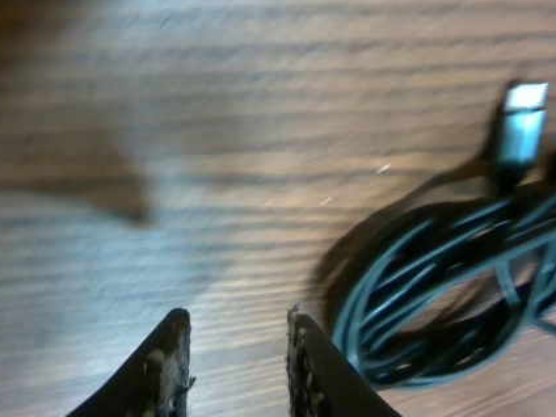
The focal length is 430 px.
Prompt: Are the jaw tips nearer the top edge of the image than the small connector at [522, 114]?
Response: No.

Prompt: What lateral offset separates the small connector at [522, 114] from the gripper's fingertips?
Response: Roughly 0.083 m right for the small connector at [522, 114].

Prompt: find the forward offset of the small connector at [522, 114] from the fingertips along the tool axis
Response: 0.051 m.

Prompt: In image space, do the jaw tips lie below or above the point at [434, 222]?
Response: The jaw tips appear below the point at [434, 222] in the photo.

